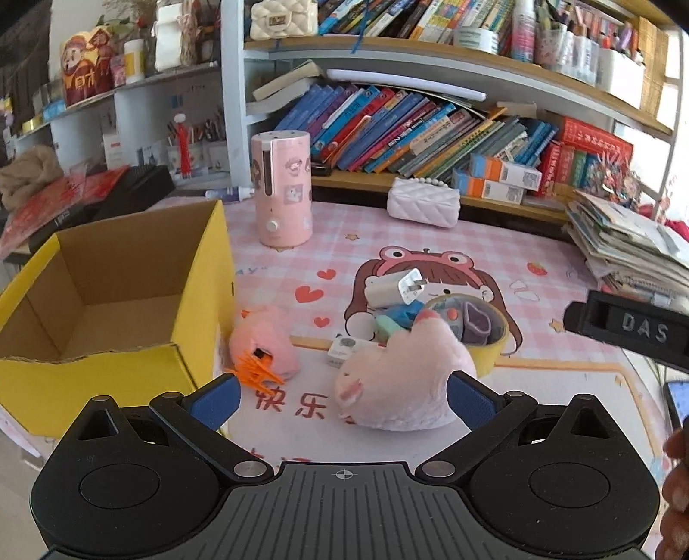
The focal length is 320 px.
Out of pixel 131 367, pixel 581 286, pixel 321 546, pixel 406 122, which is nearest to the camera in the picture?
pixel 321 546

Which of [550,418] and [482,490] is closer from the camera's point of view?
[482,490]

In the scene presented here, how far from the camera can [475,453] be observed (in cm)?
6.4

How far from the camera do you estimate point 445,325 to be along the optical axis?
0.230 meters

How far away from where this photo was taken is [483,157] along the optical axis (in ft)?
1.755

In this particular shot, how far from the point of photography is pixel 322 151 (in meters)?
0.626

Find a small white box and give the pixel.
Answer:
(345, 351)

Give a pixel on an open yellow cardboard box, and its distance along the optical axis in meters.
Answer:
[129, 276], 0.342 meters

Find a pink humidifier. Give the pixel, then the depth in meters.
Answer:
(282, 194), 0.410 meters

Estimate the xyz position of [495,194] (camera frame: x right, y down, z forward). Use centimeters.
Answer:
(29.3, -20.3, 55.9)

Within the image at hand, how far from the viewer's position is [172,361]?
158 millimetres

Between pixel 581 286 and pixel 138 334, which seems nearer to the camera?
pixel 138 334

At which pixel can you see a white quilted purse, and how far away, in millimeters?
[424,203], 503 millimeters

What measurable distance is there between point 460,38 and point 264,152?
1.305ft

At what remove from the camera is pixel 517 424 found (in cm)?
7.4

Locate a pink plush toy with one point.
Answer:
(265, 343)

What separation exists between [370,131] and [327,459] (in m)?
0.590

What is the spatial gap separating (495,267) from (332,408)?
0.329 metres

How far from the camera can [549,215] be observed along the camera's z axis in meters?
0.546

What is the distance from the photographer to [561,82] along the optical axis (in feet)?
1.247

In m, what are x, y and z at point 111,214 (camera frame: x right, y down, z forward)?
(-0.492, -0.175, 0.525)

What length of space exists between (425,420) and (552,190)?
645 mm

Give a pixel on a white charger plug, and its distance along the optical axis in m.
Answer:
(398, 289), 0.320 m
